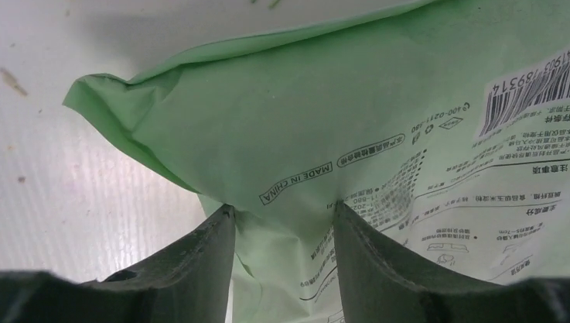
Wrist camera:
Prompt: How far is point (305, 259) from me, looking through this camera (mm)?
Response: Roughly 149 mm.

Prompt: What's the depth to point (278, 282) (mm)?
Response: It's roughly 158 mm from the lens.

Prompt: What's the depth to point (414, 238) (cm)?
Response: Roughly 19.8 cm.

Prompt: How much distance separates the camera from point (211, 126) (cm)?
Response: Its depth is about 12.4 cm.

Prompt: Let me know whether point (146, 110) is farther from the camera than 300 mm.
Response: Nope

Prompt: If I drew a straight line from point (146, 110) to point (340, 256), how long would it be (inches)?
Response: I'd say 3.5 in.

